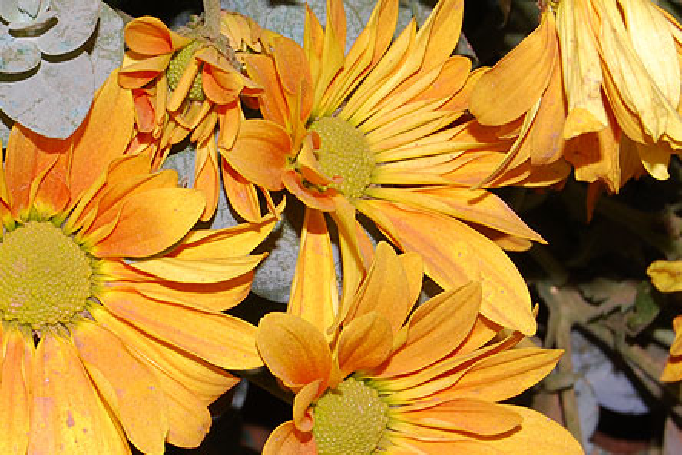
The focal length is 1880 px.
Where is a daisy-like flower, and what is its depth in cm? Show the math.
Pixel: (188, 92)
Opposite edges: (157, 19), (212, 214)
Size in pixels = sqrt((212 - 157)**2 + (214 - 19)**2) = 203 px
Real size ~ 3.0 cm
Depth = focal length * real size / size in pixels = 1880 * 3.0 / 203 = 27.8 cm
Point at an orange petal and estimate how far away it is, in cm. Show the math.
Pixel: (460, 260)
Opposite edges: (363, 200), (535, 320)
Size in pixels = sqrt((535 - 363)**2 + (320 - 200)**2) = 210 px
Real size ~ 3.3 cm
Depth = focal length * real size / size in pixels = 1880 * 3.3 / 210 = 29.5 cm
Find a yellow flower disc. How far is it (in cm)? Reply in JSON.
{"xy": [39, 275], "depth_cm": 28.9}
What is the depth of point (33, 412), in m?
0.285
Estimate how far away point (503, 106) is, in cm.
28.3
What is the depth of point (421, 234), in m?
0.300
